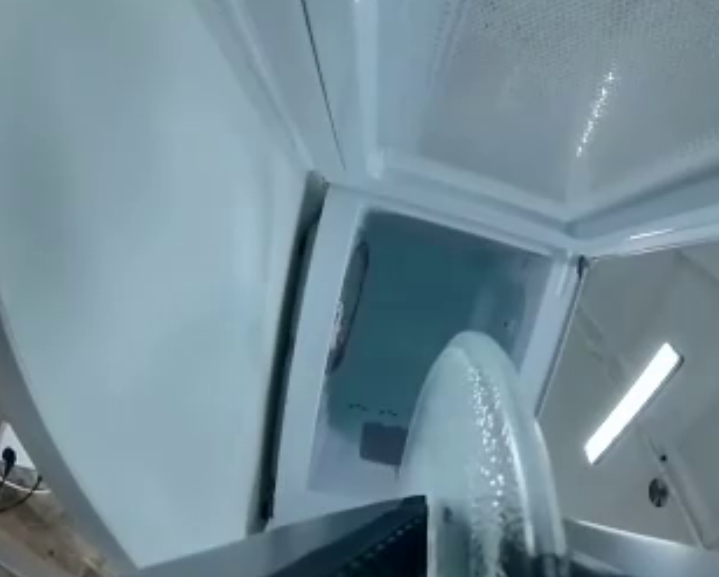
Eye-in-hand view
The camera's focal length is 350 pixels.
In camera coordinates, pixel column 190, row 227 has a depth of 146 mm.
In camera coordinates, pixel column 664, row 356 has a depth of 1802 mm.
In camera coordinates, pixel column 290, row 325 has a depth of 339 mm.
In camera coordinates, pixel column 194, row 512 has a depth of 186 mm.
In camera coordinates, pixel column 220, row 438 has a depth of 219 mm.
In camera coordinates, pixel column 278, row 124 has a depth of 196 mm.
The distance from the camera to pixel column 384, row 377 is 560 mm.
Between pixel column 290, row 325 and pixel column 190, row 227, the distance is 202 mm.
